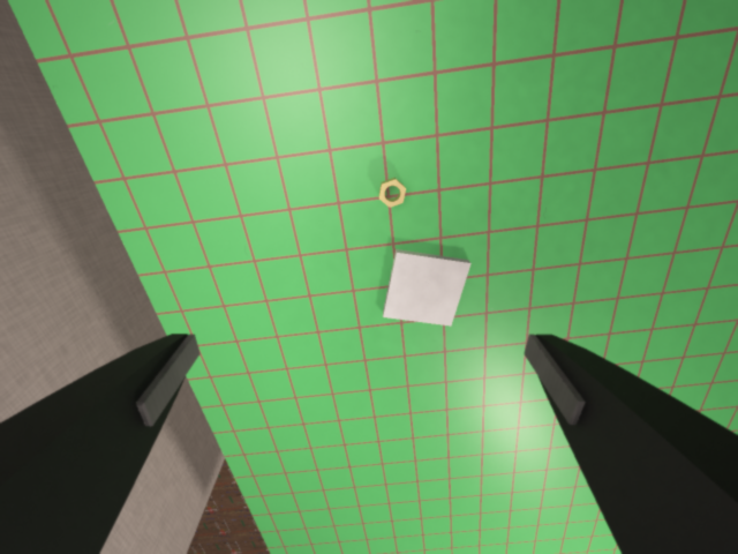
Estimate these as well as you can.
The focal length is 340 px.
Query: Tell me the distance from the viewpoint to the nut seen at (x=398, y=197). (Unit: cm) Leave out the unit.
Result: 27.1
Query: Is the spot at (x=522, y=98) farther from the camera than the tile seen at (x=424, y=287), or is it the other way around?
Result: tile seen at (x=424, y=287)
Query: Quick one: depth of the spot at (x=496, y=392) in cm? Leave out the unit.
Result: 37.4
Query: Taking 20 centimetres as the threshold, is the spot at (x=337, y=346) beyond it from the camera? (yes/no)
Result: Yes.
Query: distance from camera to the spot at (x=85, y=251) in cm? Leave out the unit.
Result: 57.2
